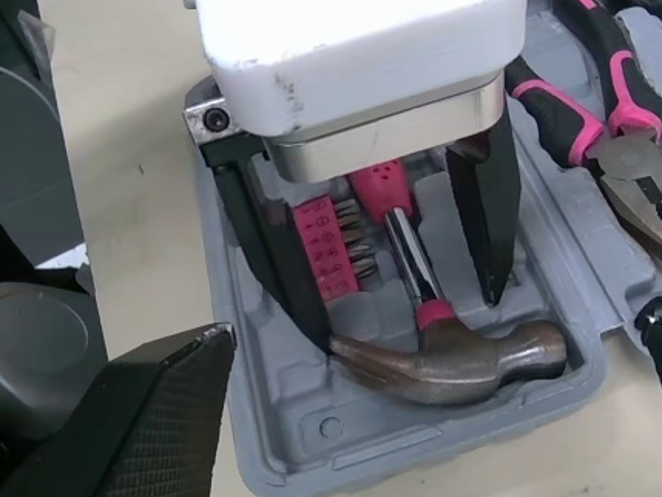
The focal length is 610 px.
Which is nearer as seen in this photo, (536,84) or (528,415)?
(528,415)

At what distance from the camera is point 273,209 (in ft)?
0.569

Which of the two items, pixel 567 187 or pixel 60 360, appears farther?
pixel 60 360

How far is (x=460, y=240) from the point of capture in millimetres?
212

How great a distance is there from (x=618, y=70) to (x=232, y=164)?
0.525ft

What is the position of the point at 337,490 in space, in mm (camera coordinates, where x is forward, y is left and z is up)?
(180, -2, -73)

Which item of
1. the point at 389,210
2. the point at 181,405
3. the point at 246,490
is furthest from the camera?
the point at 389,210

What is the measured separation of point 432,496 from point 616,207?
0.115 m

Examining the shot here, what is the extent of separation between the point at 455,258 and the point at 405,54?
0.423 feet

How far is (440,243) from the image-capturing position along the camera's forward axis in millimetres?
214

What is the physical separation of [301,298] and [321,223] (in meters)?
0.052

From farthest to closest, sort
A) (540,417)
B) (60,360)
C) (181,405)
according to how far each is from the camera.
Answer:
(60,360), (540,417), (181,405)

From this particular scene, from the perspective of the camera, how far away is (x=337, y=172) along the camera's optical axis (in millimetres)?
105

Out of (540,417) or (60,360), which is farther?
(60,360)

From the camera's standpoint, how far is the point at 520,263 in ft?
0.659

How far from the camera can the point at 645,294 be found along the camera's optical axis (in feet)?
0.615

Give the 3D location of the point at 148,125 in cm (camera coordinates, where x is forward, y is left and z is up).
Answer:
(30.9, 8.8, 6.0)

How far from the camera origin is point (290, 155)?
103 millimetres

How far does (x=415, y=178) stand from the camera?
233 mm

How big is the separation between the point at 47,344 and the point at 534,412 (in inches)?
10.94

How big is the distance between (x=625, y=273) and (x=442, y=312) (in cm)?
6.1

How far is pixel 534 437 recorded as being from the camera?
0.583 ft

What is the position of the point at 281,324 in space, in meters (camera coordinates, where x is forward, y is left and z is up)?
(0.216, 0.017, -0.027)
